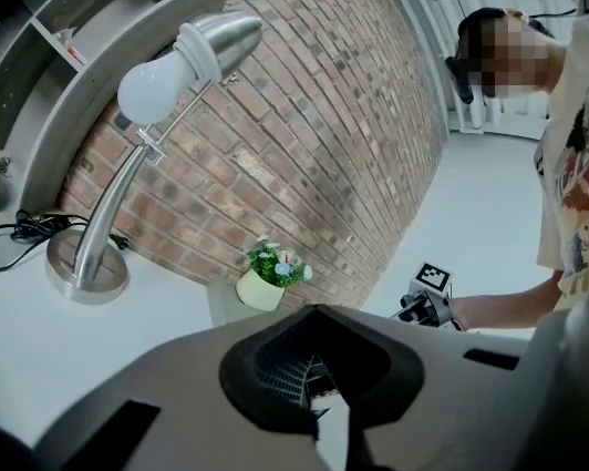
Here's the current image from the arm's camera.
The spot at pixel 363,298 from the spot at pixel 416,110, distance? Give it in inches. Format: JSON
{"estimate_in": 48.4}
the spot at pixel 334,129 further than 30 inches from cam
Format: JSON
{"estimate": false}
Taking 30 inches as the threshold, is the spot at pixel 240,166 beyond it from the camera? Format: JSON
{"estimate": false}
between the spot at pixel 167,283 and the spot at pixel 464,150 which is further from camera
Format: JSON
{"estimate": "spot at pixel 464,150"}
